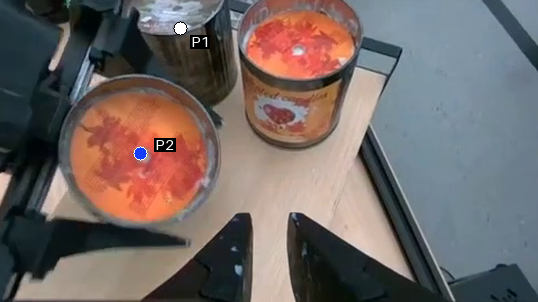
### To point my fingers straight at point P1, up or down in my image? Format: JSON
{"value": "up"}

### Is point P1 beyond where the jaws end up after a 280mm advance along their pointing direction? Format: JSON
{"value": false}

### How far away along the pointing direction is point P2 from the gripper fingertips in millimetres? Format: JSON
{"value_mm": 93}

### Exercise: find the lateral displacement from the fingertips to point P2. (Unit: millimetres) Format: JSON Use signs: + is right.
{"right_mm": -61}

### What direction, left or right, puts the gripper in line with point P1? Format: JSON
{"value": "left"}

